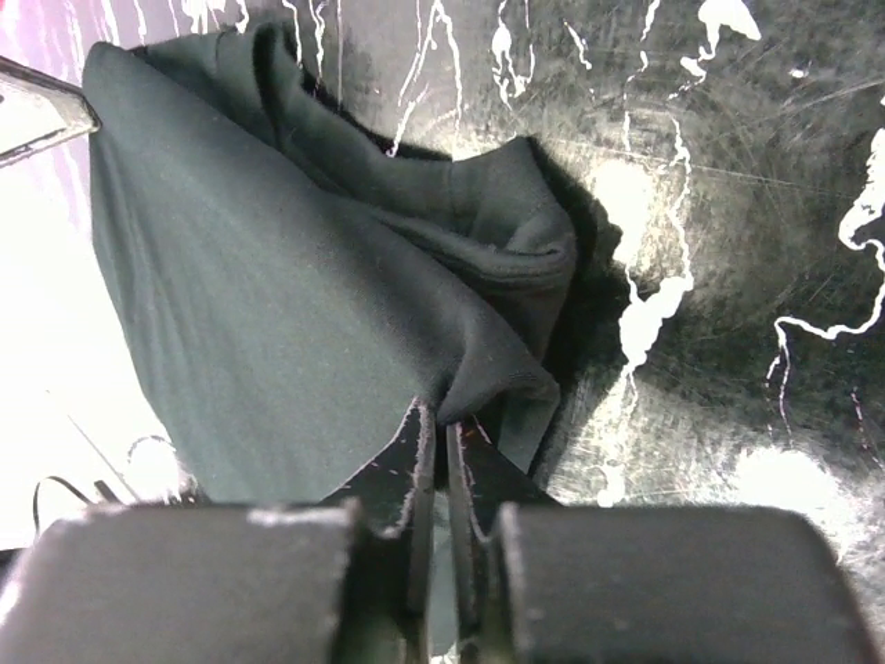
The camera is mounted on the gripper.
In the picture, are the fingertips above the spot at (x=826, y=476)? Yes
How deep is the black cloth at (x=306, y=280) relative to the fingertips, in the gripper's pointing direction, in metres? Roughly 0.05 m
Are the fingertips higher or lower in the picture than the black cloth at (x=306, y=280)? Lower
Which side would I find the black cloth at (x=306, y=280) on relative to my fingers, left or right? Left
